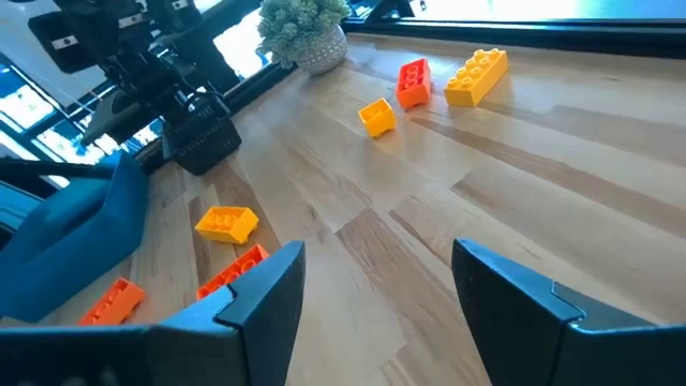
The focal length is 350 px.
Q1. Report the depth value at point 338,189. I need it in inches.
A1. 13.4 in

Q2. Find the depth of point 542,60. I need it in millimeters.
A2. 331 mm

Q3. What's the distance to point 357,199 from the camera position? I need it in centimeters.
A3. 31.6 cm

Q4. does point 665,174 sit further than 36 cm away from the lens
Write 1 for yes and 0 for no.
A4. 0

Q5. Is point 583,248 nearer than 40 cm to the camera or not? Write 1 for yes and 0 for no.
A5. 1

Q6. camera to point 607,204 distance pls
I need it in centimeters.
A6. 20.4 cm

